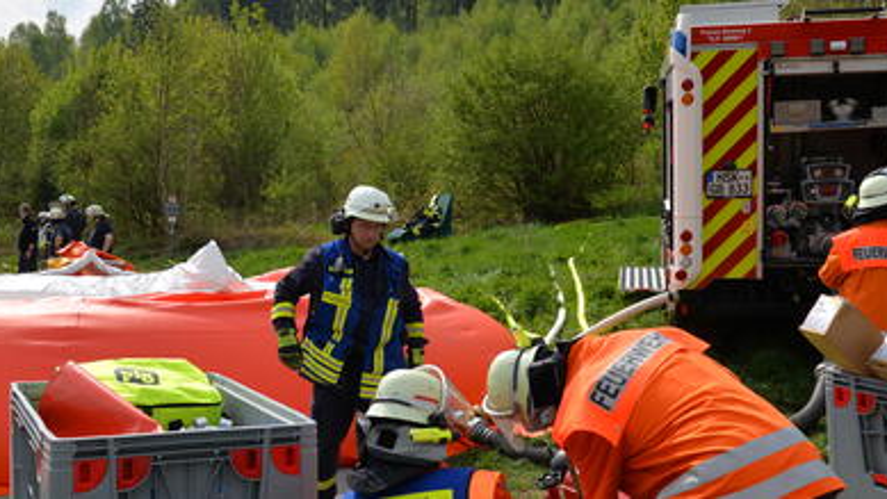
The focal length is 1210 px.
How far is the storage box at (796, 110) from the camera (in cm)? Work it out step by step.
Endpoints: (772, 112), (821, 112)
Real size ~ 36.4 cm
Size in the image = 821 - 772 = 49 px
Depth = focal length * real size / size in the image = 1210 * 36.4 / 49 = 898.9 cm
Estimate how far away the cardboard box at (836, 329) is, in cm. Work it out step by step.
Endpoints: (803, 320), (871, 373)
Real size ~ 29.3 cm
Size in the image = sqrt((871 - 803)**2 + (373 - 320)**2) = 86 px
Depth = focal length * real size / size in the image = 1210 * 29.3 / 86 = 412.2 cm
